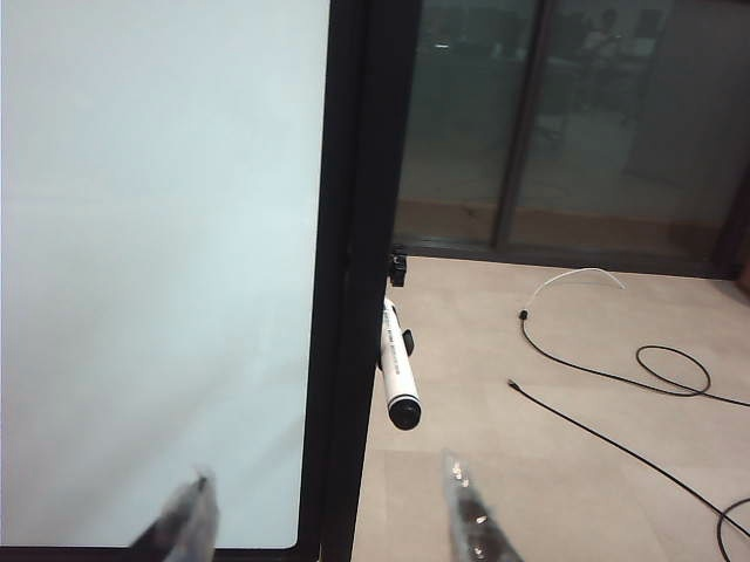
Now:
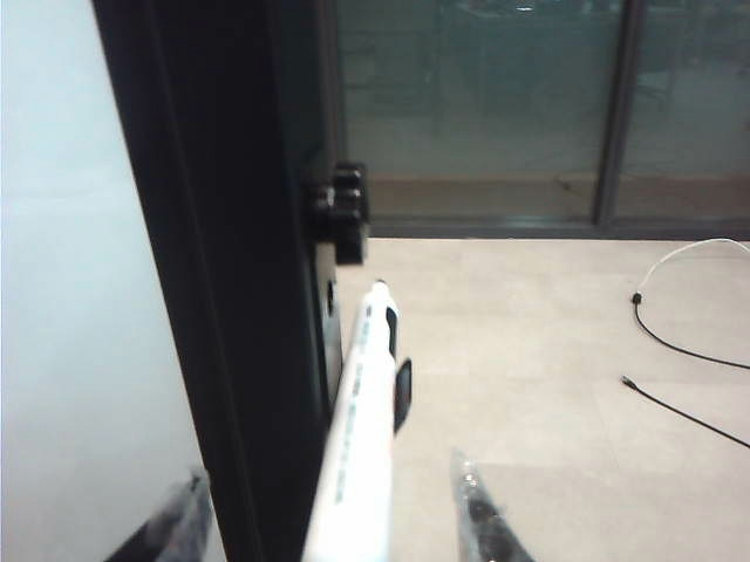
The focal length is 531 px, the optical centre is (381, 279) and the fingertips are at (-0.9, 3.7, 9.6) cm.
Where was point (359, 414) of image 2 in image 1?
[396, 348]
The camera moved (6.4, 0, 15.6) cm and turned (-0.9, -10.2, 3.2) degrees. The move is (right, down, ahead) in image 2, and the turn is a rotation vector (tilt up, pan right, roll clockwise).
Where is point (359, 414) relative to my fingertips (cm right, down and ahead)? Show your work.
Match in image 1: (396, 348)
Lens distortion: small
Corrected for the turn = (396, 348) rotated by (0.9, 10.2, -3.2) degrees = (496, 337)
Shift in x = 496 - 359 = 137 px
Pixels from centre = 496 - 381 = 115 px
Depth = (focal length * move right - pixels from centre * move ahead) / shift = (531 * 6.4 - 115 * 15.6) / 137 = (3398.4 - 1794) / 137 = 1604.4 / 137 = 11.7 cm
Right of the camera = (x - centre x) * depth / focal length = (359 - 381) * 11.7 / 531 = -0.5 cm
Down from the camera = (y - centre y) * depth / focal length = (414 - 279) * 11.7 / 531 = 3.0 cm
From the fingertips = (right, down, depth) - fingertips = (-0.5, 3.0, 11.7) - (-0.9, 3.7, 9.6) = (0.4, -0.7, 2.1) cm
Is that point where the fingertips would close? no
